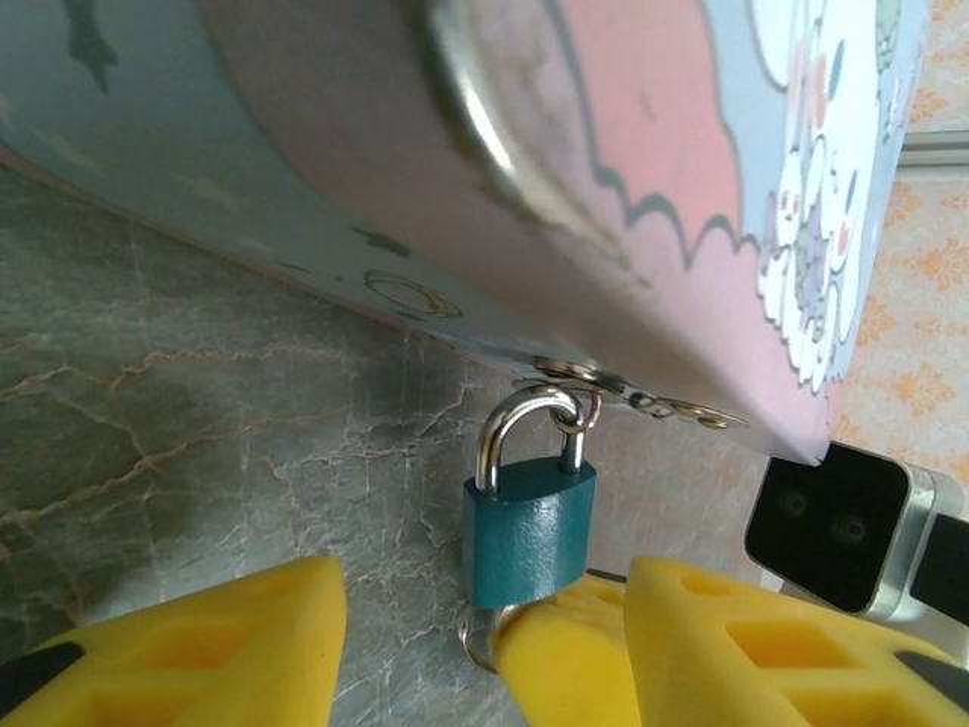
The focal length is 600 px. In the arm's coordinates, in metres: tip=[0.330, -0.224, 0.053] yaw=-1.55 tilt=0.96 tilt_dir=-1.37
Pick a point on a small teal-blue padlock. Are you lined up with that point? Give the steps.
Small teal-blue padlock: pixel (526, 521)
Spot straight below the gripper: (313, 507)
Offset right in the picture ≈ 0.014 m
Offset up in the picture ≈ 0.004 m
Picture right, in the arm's axes = (cos(yaw), sin(yaw)) = (cos(-1.55), sin(-1.55)) = (0.021, -1.000)
Picture up, in the arm's axes = (-sin(yaw), cos(yaw)) = (1.000, 0.021)
Move = offset right · picture right + offset up · picture up = 0.014 · (0.021, -1.000) + 0.004 · (1.000, 0.021) = (0.004, -0.014) m
Target = tip + move = (0.330, -0.224) + (0.004, -0.014) = (0.334, -0.238) m
Distance to move = √(0.004² + (-0.014)²) = 0.015 m
Lined up (within 0.02 m)? 0.015 < 0.02, so yes
